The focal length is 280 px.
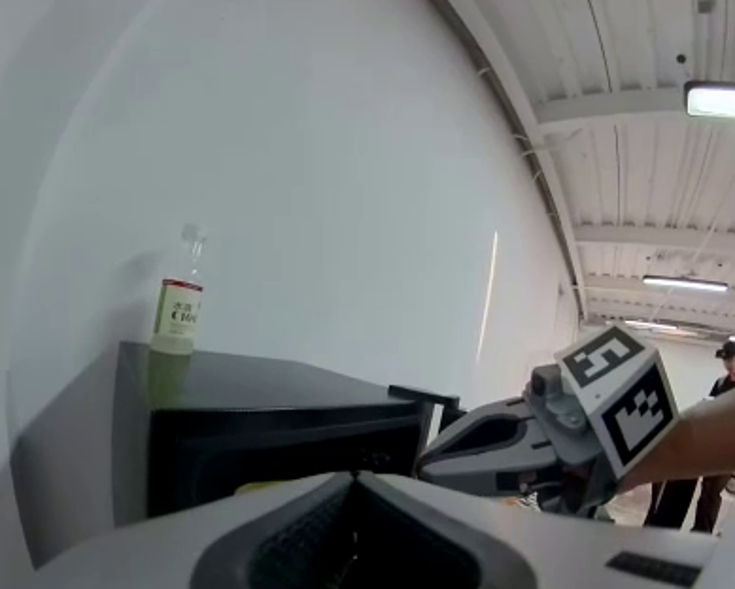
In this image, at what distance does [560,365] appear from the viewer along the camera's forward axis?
0.206 metres

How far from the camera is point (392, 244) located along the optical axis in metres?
0.876

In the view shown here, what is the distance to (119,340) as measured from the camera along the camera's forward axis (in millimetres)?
371

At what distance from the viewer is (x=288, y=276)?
2.028 ft

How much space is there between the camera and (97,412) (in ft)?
1.078

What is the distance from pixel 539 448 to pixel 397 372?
0.760 metres

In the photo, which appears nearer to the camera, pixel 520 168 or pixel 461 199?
pixel 461 199

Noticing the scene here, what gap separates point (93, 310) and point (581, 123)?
2471mm

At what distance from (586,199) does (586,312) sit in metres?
2.952

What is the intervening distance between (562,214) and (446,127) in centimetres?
216.5

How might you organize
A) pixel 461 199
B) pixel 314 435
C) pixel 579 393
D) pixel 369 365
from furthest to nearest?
pixel 461 199, pixel 369 365, pixel 314 435, pixel 579 393

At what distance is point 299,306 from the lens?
640 mm

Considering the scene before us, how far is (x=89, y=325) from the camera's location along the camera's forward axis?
0.336 meters

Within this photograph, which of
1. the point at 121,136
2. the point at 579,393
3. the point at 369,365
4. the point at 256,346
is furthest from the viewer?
the point at 369,365

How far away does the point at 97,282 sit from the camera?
0.348m

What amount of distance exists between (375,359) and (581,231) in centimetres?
355.2

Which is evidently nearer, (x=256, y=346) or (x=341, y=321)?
(x=256, y=346)

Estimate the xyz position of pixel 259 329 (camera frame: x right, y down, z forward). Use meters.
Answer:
(-0.225, 0.070, 0.568)

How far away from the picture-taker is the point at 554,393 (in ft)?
0.646

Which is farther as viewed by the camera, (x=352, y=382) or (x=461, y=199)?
(x=461, y=199)

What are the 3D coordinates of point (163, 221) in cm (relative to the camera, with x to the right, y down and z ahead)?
(-35.0, -13.7, 42.8)

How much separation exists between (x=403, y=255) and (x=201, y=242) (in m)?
0.633

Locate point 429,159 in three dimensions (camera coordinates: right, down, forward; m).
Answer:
(0.235, -0.509, 1.036)
